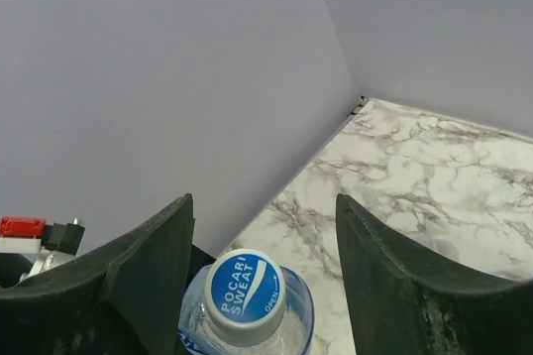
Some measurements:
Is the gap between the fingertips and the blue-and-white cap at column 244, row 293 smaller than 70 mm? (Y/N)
Y

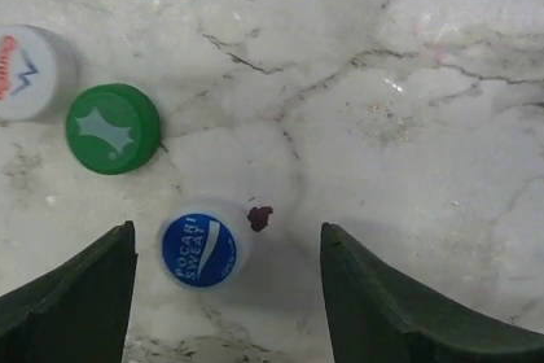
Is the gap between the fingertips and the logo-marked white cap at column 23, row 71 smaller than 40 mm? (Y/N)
N

